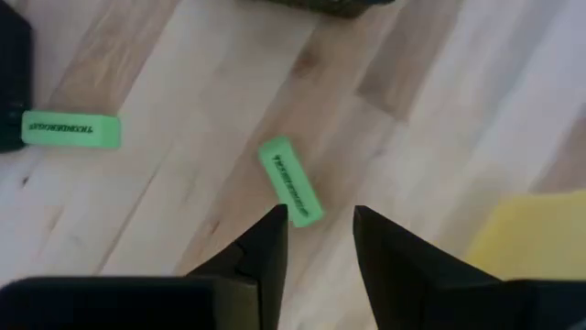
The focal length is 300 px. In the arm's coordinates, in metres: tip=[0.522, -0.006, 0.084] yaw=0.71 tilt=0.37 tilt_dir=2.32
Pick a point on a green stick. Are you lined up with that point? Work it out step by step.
Green stick: pixel (288, 180)
Where the gripper would land: (312, 197)
Offset right in the picture ≈ -0.014 m
Offset up in the picture ≈ 0.011 m
Picture right, in the arm's axes = (cos(yaw), sin(yaw)) = (cos(0.71), sin(0.71)) = (0.758, 0.652)
Picture up, in the arm's axes = (-sin(yaw), cos(yaw)) = (-0.652, 0.758)
Move = offset right × picture right + offset up × picture up = -0.014 × (0.758, 0.652) + 0.011 × (-0.652, 0.758) = (-0.018, -0.001) m
Target = tip + move = (0.522, -0.006) + (-0.018, -0.001) = (0.504, -0.007) m
Distance to move = √((-0.018)² + (-0.001)²) = 0.018 m
Lined up (within 0.02 m)? 0.018 < 0.02, so yes
